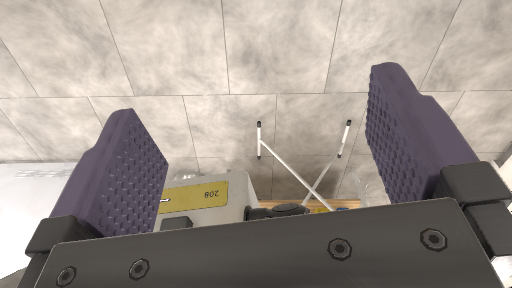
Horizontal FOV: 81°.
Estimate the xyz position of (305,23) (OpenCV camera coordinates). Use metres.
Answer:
(0.262, -0.637, 1.587)

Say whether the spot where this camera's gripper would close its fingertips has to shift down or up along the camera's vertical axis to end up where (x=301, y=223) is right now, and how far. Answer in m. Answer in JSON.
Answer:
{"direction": "down", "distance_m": 0.027}

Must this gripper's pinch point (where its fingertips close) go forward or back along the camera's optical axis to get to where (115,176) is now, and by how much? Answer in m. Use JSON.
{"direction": "back", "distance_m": 0.026}

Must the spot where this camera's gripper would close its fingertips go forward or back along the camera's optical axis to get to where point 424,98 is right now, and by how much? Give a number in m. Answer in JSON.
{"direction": "back", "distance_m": 0.038}

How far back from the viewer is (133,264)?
0.219 feet

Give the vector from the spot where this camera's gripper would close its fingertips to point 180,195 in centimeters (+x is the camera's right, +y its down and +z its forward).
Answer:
(-18.1, 13.3, 59.0)

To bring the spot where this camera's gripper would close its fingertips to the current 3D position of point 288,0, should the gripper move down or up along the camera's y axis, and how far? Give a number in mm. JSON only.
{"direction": "up", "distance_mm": 707}

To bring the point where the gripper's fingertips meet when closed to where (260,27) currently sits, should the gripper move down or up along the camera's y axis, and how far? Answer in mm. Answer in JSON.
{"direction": "up", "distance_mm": 611}

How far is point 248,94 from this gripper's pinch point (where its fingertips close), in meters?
1.812

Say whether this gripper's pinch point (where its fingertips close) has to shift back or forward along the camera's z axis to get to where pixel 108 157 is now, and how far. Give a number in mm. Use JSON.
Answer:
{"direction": "back", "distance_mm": 26}

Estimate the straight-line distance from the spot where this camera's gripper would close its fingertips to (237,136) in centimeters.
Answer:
205.9

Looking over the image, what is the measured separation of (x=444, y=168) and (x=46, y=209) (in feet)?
8.215

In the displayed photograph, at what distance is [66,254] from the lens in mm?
72

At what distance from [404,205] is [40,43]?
2.066 m

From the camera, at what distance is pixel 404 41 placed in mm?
1671

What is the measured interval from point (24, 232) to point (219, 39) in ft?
5.729

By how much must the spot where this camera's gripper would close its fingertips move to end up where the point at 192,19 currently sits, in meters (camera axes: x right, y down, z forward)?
(-0.330, -0.638, 1.430)

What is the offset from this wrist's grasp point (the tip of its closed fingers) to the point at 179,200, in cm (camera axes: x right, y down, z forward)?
(-18.1, 14.3, 58.0)

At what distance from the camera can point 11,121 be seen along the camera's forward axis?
2043 mm

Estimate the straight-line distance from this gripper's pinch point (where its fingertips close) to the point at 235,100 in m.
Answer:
1.842
